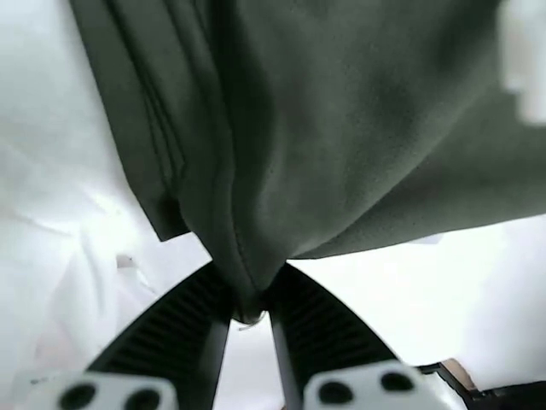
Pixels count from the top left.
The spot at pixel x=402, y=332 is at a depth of 205 millimeters.
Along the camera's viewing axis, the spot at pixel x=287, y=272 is 120 millimeters out.
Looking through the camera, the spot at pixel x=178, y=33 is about 102 millimeters away.
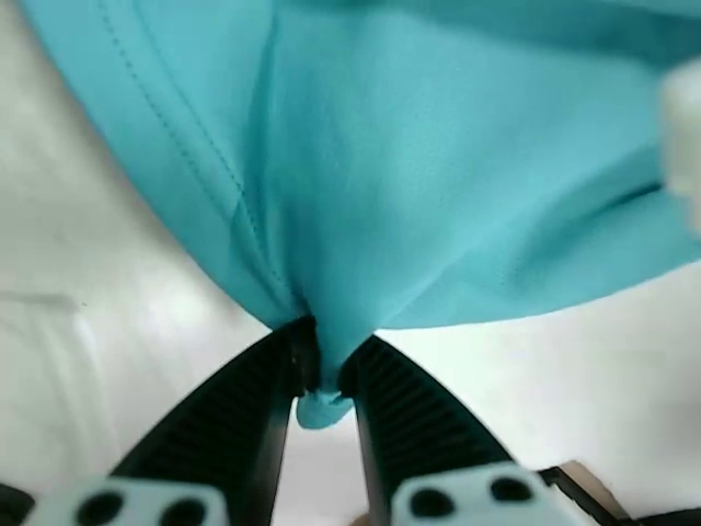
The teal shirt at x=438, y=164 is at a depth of 124 millimeters.
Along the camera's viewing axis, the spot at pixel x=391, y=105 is 116 millimeters out.
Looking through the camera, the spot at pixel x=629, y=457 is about 202 millimeters away.
